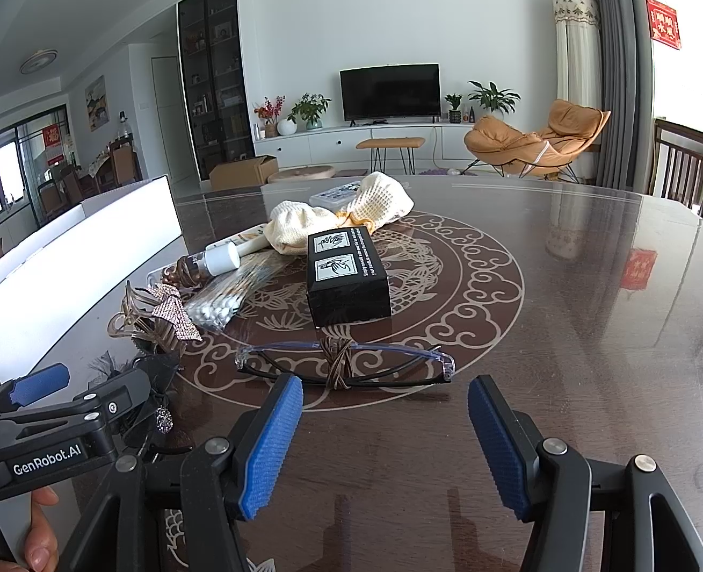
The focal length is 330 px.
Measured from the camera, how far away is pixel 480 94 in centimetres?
233.7

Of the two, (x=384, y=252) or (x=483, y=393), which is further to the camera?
(x=384, y=252)

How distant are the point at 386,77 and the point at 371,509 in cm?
309.6

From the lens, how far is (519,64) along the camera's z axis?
2132 millimetres

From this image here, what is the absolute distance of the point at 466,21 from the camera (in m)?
2.073

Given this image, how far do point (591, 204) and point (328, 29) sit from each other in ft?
10.079

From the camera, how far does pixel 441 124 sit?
2.510 metres

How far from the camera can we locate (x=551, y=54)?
1.970 meters

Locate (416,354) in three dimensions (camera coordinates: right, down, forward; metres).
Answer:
(0.041, 0.043, 0.203)

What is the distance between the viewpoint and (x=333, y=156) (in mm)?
2883

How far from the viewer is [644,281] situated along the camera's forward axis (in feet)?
0.771

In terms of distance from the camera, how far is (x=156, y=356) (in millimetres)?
191

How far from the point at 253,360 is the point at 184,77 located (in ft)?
13.163

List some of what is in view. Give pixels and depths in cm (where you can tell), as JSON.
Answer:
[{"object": "black box", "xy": [348, 269], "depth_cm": 24.5}, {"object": "glasses", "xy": [343, 358]}, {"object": "round dark table", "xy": [619, 330], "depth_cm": 19.1}]

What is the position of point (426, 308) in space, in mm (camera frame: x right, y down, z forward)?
(58, 17, 251)

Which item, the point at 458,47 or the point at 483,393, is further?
the point at 458,47

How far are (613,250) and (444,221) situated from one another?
214 mm
